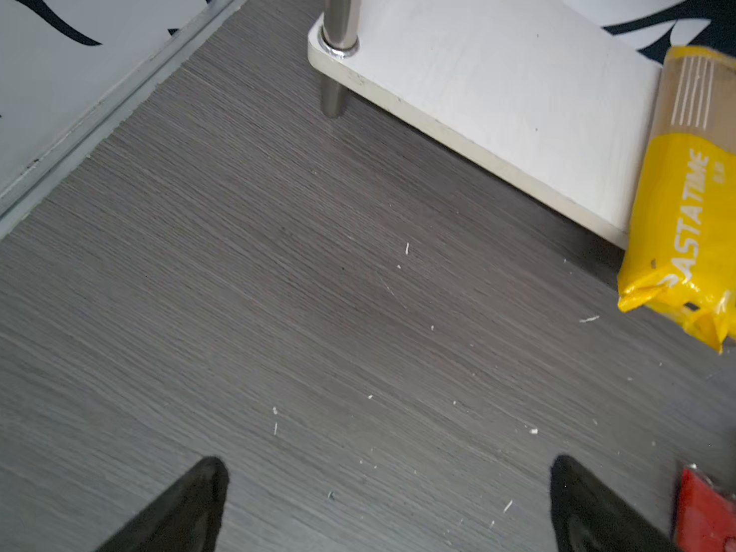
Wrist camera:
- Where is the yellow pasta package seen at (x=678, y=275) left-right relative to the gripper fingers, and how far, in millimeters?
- Around 205 millimeters right.
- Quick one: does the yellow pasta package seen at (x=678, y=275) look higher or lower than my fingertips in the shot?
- In the shot, the yellow pasta package seen at (x=678, y=275) appears higher than the fingertips.
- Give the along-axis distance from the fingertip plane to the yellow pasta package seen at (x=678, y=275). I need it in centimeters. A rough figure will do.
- Something like 15 centimeters.
